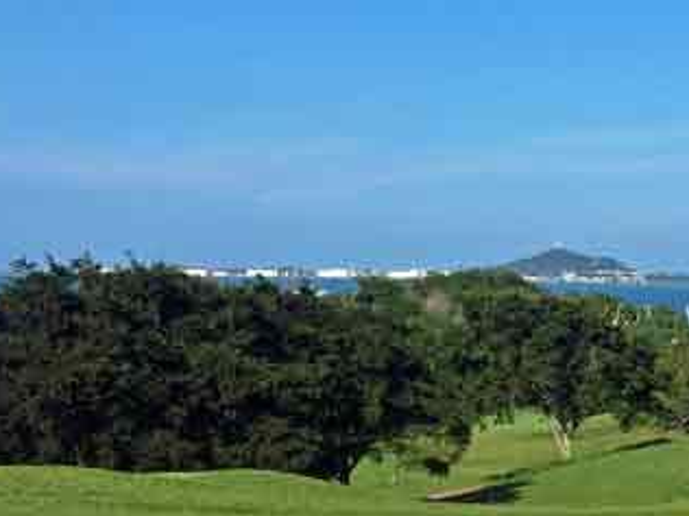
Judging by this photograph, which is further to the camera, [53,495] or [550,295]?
[550,295]

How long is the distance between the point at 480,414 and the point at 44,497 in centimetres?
3929

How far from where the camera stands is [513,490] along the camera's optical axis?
122ft

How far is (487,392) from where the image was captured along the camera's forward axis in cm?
5746

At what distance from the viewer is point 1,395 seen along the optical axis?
31.1 metres

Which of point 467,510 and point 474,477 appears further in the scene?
point 474,477

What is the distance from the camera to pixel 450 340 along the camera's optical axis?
198 feet

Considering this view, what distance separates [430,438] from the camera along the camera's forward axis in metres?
40.1

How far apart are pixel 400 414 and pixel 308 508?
2058 centimetres

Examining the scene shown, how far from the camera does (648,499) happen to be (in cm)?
3172

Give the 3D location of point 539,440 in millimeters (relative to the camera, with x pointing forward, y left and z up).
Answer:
(78159, -12769, -12003)

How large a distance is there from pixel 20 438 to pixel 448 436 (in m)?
14.7

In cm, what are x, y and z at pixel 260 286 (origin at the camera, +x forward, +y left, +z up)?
(3935, 265, -93)

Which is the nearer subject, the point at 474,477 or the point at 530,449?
the point at 474,477

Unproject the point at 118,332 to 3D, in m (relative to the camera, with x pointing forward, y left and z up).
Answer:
(31.94, 5.77, -1.94)

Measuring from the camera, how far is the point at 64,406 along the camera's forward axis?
30.6 meters

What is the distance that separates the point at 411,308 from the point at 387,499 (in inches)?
1845

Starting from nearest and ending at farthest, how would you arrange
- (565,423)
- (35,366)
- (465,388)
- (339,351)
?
1. (35,366)
2. (339,351)
3. (465,388)
4. (565,423)

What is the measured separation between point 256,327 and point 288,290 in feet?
16.7

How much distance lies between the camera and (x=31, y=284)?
33.5 m

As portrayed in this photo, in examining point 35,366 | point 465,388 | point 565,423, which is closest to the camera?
point 35,366

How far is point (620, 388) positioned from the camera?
59.3m

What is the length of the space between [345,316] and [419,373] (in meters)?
3.16
